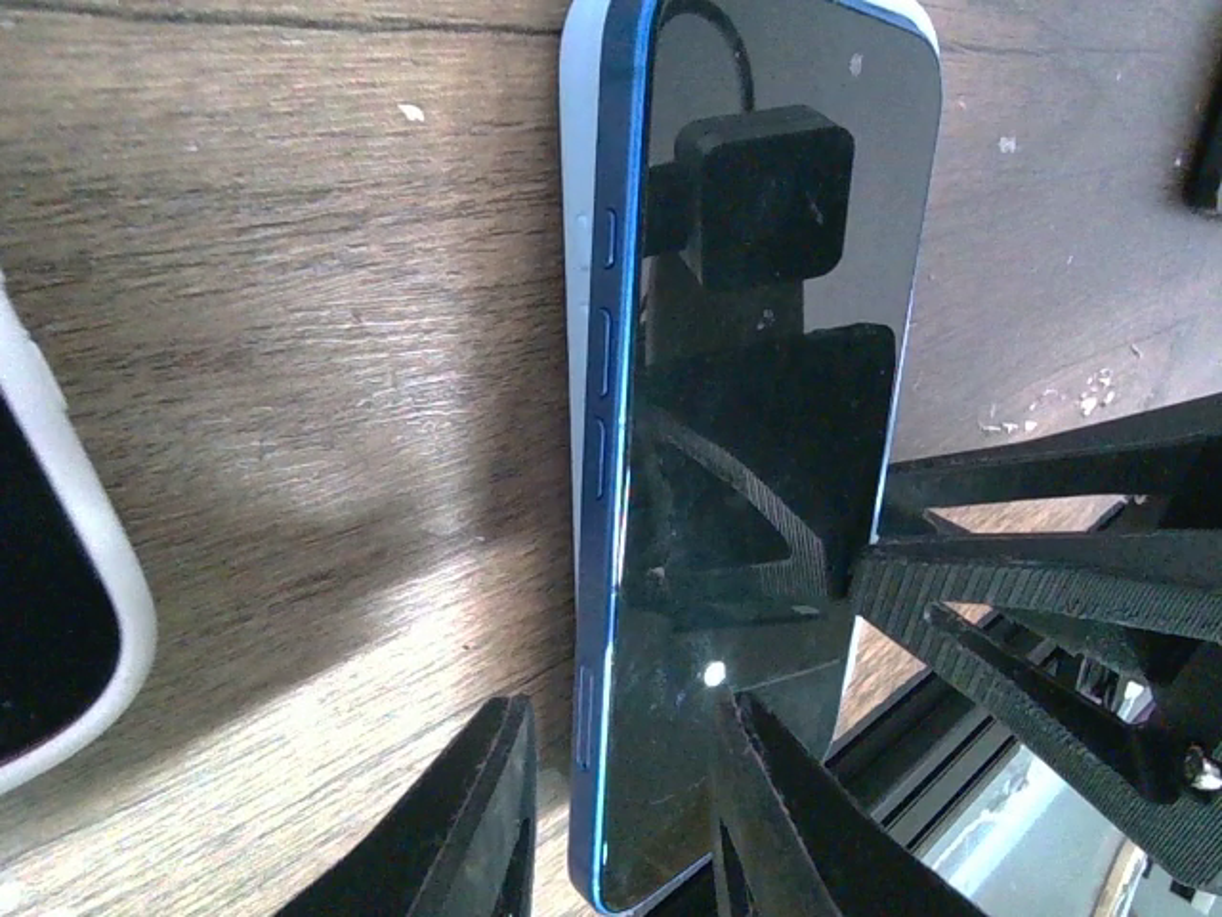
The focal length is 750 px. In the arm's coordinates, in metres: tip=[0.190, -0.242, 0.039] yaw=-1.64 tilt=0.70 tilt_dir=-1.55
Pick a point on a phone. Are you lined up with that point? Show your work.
Phone: pixel (749, 170)
Spot straight below the gripper: (487, 625)
Gap right in the picture ≈ 0.036 m
Gap up in the picture ≈ 0.067 m
Picture right, in the arm's axes = (cos(yaw), sin(yaw)) = (cos(-1.64), sin(-1.64)) = (-0.069, -0.998)
Picture up, in the arm's axes = (-sin(yaw), cos(yaw)) = (0.998, -0.069)
Move = gap right × picture right + gap up × picture up = 0.036 × (-0.069, -0.998) + 0.067 × (0.998, -0.069) = (0.064, -0.041) m
Target = tip + move = (0.190, -0.242) + (0.064, -0.041) = (0.254, -0.283) m
Distance to move = √(0.064² + (-0.041)²) = 0.076 m
Lined up (within 0.02 m)? 0.076 ≥ 0.02, so no
